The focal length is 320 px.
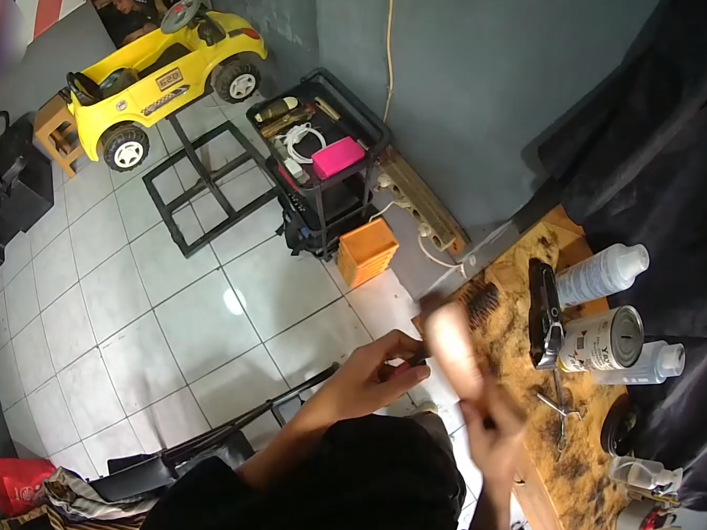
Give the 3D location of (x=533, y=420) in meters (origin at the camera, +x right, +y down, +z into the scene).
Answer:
(0.296, 0.245, 0.412)

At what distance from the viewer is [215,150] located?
157.3cm

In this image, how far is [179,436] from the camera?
1109mm

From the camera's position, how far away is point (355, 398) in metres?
0.308

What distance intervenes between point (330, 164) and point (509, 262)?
511mm

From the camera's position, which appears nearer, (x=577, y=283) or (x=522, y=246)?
(x=577, y=283)

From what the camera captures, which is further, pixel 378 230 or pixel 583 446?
pixel 378 230

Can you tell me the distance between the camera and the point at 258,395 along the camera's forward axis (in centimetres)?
120.5

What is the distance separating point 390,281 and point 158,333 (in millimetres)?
1079

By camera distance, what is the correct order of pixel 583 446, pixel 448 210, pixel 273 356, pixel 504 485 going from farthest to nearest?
pixel 273 356 → pixel 448 210 → pixel 583 446 → pixel 504 485

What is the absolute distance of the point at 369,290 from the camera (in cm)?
139.4

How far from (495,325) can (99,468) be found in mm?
1742

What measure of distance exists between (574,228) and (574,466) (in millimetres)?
421

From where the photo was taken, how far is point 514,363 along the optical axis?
438mm

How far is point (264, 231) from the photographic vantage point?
4.504ft

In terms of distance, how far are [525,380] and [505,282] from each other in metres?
0.159

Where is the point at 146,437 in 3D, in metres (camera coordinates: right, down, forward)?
(-0.898, 0.791, 1.064)

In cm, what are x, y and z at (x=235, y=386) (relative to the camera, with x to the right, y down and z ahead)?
(-48.4, 51.3, 121.1)

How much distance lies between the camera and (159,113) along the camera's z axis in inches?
30.68

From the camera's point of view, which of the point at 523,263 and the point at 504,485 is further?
the point at 523,263

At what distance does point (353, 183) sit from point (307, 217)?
20.7 centimetres

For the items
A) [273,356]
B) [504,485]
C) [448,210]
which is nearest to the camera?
[504,485]

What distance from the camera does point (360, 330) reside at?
1369 millimetres
